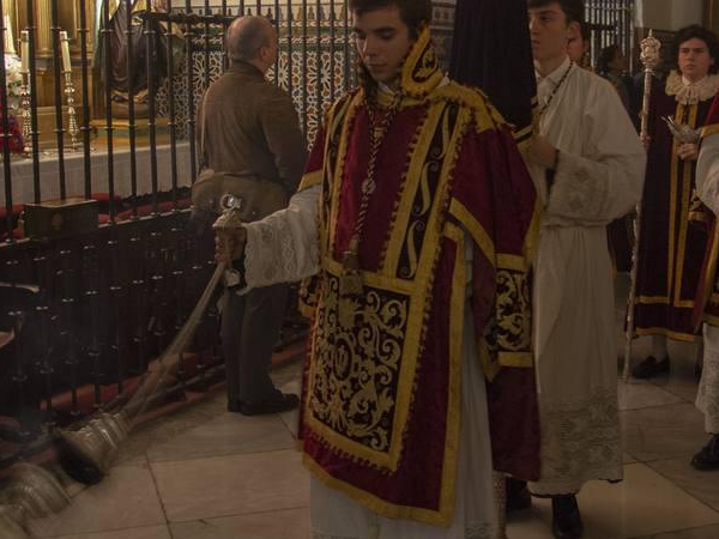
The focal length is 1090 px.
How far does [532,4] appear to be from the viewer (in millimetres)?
3157

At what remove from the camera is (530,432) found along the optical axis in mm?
2382

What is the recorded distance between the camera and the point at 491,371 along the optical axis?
2363 millimetres

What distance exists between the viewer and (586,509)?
3474 mm

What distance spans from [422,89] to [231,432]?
92.3 inches

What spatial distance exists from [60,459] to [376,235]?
1674 millimetres

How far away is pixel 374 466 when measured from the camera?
237 cm

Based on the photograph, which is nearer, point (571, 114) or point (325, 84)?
point (571, 114)

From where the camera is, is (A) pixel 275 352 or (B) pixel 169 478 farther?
(A) pixel 275 352

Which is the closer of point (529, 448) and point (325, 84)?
point (529, 448)

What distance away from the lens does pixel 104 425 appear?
283cm

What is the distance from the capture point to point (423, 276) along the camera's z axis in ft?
7.63

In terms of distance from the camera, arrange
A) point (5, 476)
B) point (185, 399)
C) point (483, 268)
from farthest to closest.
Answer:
point (185, 399), point (5, 476), point (483, 268)

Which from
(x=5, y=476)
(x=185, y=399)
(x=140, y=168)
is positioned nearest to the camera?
(x=5, y=476)

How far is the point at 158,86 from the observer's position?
627 cm

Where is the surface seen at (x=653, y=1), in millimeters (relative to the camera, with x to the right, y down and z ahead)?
(3064, -2785, 11075)

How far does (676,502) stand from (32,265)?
2.42 m

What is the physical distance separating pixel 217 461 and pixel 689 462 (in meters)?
1.68

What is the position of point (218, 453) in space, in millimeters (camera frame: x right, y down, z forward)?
(-513, 671, 4101)

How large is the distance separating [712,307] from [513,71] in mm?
1553

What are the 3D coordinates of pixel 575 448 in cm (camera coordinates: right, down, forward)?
(64, 53, 326)

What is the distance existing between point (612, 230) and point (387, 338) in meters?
4.59

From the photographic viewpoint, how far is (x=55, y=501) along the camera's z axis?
10.8 ft
